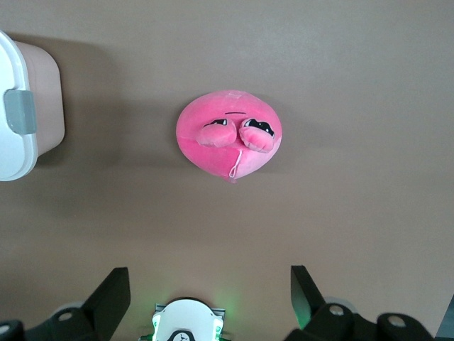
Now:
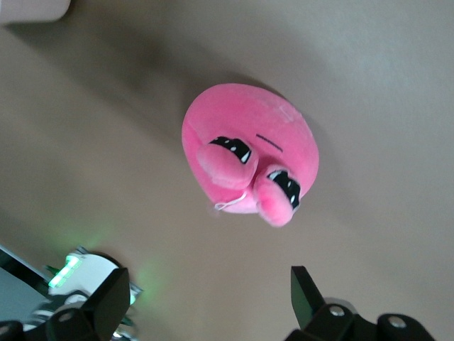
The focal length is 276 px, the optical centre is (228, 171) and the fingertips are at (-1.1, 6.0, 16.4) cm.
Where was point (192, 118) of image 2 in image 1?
[182, 133]
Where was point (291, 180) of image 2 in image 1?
[260, 122]
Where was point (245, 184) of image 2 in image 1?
[234, 136]
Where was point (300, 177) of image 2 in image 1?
[266, 120]
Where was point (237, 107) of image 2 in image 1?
[204, 107]
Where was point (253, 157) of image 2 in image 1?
[229, 120]
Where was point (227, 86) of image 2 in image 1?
[190, 104]
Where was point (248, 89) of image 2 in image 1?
[204, 96]
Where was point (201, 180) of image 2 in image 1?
[211, 167]
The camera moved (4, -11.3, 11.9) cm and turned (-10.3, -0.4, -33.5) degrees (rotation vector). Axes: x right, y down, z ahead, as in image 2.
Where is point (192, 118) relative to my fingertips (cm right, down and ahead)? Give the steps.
Same point in image 1: (182, 133)
Lens distortion: small
With the camera's turn undone = (182, 133) rotated by (10.3, 0.4, 33.5) degrees = (226, 64)
Parallax in y = 64 - 118 = -54 px
Pixels from centre = 64 - 171 = -107 px
Depth = (focal length * move down - pixels from centre * move ahead) / parallax = (276 * (-11.3) - (-107) * 11.9) / (-54) = (-3118.8 - (-1273.3)) / (-54) = -1845.5 / (-54) = 34.2 cm
Right of the camera = (x - centre x) * depth / focal length = (192 - 228) * 34.2 / 276 = -4.5 cm
Down from the camera = (y - centre y) * depth / focal length = (118 - 171) * 34.2 / 276 = -6.6 cm
Offset = (right, down, depth) - fingertips = (-4.5, -6.6, 34.2) - (-1.1, 6.0, 16.4) = (-3.4, -12.6, 17.8) cm
Is that point where the fingertips would close? no
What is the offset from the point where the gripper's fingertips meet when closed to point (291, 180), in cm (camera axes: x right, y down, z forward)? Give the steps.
Same point in image 1: (260, 122)
Lens distortion: small
With the camera's turn undone = (260, 122) rotated by (10.3, 0.4, 33.5) degrees = (300, 100)
Parallax in y = 100 - 180 = -80 px
Pixels from centre = 100 - 171 = -71 px
Depth = (focal length * move down - pixels from centre * move ahead) / parallax = (276 * (-11.3) - (-71) * 11.9) / (-80) = (-3118.8 - (-844.9)) / (-80) = -2273.9 / (-80) = 28.4 cm
Right of the camera = (x - centre x) * depth / focal length = (291 - 228) * 28.4 / 276 = 6.5 cm
Down from the camera = (y - centre y) * depth / focal length = (180 - 171) * 28.4 / 276 = 0.9 cm
Offset = (right, down, depth) - fingertips = (6.5, 0.9, 28.4) - (-1.1, 6.0, 16.4) = (7.6, -5.1, 12.0) cm
Is that point where the fingertips would close? no
